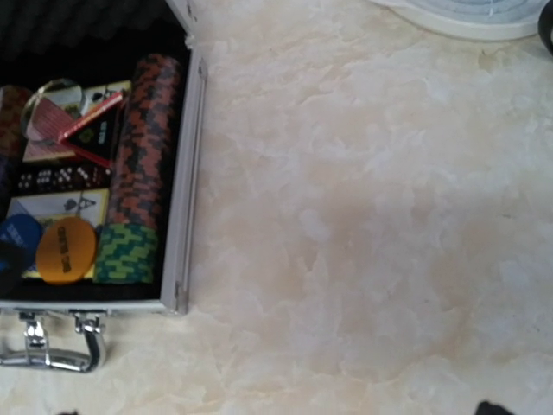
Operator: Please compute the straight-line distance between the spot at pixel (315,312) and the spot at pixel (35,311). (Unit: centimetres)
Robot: 18.0 centimeters
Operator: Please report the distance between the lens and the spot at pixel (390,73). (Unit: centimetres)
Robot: 32.3 centimeters
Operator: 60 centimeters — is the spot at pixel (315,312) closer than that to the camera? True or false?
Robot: True
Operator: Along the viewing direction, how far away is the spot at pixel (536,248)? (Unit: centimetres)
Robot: 24.9 centimeters
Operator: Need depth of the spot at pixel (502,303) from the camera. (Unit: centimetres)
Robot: 24.1 centimeters
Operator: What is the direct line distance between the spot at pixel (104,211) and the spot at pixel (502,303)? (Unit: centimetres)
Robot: 26.1 centimeters
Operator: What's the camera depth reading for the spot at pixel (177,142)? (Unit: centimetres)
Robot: 30.4 centimeters
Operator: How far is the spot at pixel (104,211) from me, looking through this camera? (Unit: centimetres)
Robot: 29.0 centimeters
